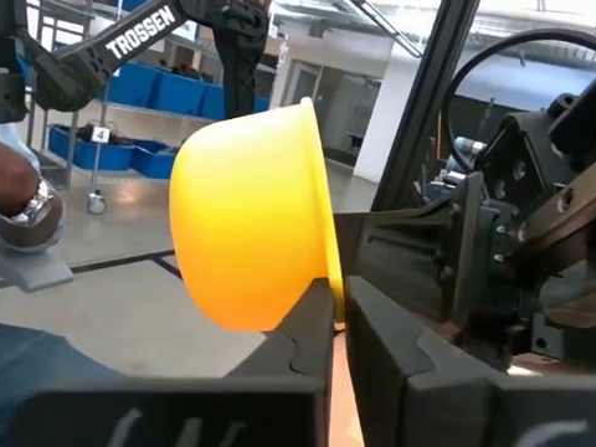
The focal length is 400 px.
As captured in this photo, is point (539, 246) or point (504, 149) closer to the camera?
point (539, 246)

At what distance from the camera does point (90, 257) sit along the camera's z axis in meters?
2.371

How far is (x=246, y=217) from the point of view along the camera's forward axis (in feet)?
0.361

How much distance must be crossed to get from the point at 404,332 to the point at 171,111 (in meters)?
3.227

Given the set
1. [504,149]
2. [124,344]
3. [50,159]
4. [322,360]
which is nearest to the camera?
[322,360]

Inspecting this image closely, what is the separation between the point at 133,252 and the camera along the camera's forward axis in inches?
102.35

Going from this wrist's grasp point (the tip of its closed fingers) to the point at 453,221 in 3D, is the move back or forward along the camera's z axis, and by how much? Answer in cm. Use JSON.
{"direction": "forward", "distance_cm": 3.5}

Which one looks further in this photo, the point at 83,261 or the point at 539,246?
the point at 83,261

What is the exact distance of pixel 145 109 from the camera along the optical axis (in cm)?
288.5

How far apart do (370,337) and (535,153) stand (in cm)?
13.0

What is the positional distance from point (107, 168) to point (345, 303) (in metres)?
3.172

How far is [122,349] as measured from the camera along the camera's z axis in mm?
1691

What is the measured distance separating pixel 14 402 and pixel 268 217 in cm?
62.4

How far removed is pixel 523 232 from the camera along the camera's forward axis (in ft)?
0.444

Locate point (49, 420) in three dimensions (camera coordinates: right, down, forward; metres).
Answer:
(-0.022, 0.018, 0.035)

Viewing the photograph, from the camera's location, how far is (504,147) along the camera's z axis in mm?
177

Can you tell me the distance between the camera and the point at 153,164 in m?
3.030

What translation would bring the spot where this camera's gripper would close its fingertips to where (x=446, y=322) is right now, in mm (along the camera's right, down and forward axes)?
(42, 15, 29)

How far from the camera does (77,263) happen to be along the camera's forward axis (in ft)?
7.443

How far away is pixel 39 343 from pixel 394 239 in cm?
65.4

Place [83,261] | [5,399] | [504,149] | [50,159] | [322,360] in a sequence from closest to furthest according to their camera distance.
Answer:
1. [322,360]
2. [504,149]
3. [5,399]
4. [83,261]
5. [50,159]

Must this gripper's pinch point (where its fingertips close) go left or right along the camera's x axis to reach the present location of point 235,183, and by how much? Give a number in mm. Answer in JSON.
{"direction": "left", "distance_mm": 27}

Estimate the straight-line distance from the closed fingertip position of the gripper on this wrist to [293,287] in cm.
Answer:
1.1

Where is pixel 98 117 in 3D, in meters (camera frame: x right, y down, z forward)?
(-1.405, -0.747, 2.797)

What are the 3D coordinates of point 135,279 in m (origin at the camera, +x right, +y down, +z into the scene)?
(-0.934, 0.326, 2.291)

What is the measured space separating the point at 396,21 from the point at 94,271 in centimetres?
437.6

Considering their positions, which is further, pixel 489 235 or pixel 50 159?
pixel 50 159
